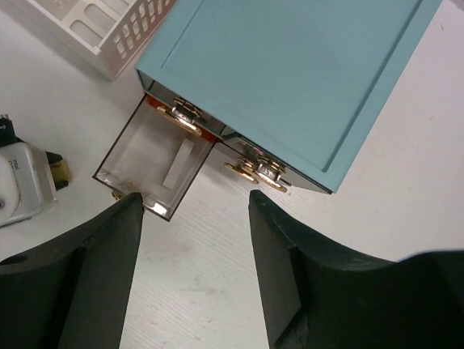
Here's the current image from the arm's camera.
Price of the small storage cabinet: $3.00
Left or right of the claw is the open drawer at 153,163?
left

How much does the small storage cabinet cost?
The small storage cabinet costs $3.00.

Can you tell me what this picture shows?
Two dark gripper fingers reach toward a small blue-topped cabinet with one drawer pulled open, with a pale plastic basket and a white object nearby on a light surface.

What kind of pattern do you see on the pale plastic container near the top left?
It has rows of cut-out openings in its sides and base.

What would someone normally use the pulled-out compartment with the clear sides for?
Storing small items

